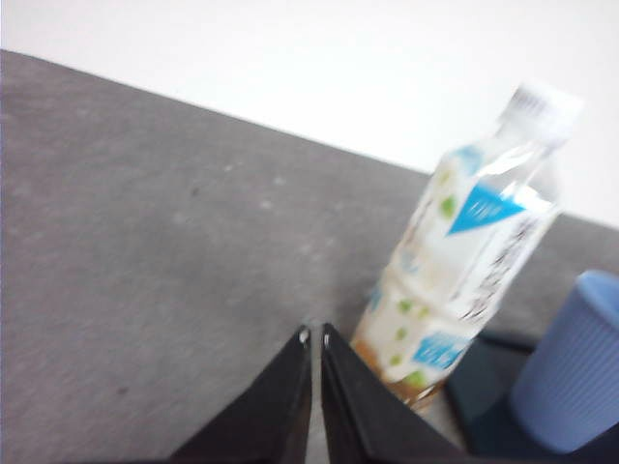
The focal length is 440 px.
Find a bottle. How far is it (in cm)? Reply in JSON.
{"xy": [488, 203], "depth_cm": 20.1}
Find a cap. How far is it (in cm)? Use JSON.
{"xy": [545, 111], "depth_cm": 19.6}
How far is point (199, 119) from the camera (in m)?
0.650
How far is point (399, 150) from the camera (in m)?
0.768
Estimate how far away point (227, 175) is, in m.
0.524
